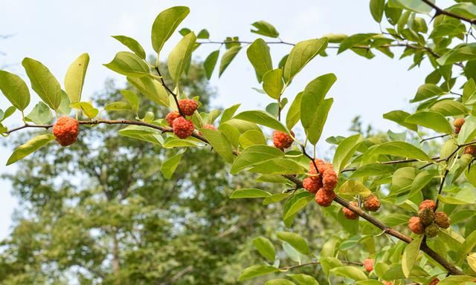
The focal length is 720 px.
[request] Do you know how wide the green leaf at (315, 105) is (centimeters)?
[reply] Around 2.5 cm, I'd say.
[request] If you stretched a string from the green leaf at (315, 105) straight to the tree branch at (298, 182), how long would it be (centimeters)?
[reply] About 8.9 cm, straight-line.
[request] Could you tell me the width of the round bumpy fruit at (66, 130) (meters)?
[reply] Around 0.024 m across.
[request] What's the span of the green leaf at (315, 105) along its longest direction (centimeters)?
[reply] That's around 5.6 cm.
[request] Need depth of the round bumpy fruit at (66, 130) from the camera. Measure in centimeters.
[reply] I'd say 65.2 cm.
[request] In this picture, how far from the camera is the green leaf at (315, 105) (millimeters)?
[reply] The camera is 609 mm from the green leaf at (315, 105).
